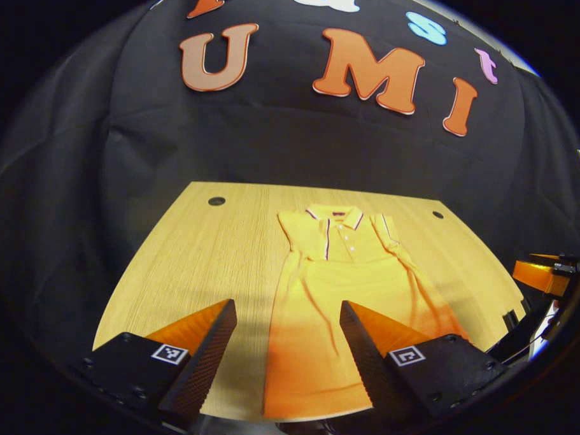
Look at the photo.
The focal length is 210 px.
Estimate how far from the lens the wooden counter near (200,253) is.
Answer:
Approximately 40.6 cm
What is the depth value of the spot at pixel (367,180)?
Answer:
Approximately 71.4 cm
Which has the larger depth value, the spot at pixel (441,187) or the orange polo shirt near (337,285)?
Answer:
The spot at pixel (441,187)
